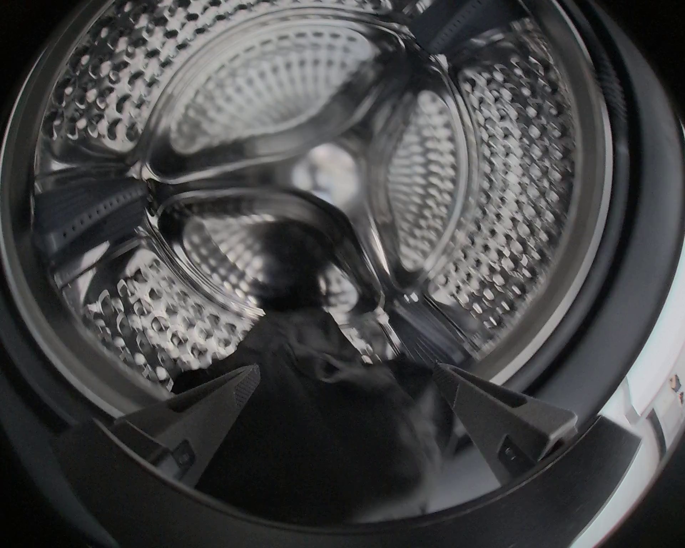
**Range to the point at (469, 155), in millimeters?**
198

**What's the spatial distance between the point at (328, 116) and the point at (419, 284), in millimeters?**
276

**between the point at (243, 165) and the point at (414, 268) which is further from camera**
point at (414, 268)

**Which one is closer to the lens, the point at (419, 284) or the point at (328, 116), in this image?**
point at (328, 116)

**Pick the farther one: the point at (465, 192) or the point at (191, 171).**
point at (465, 192)

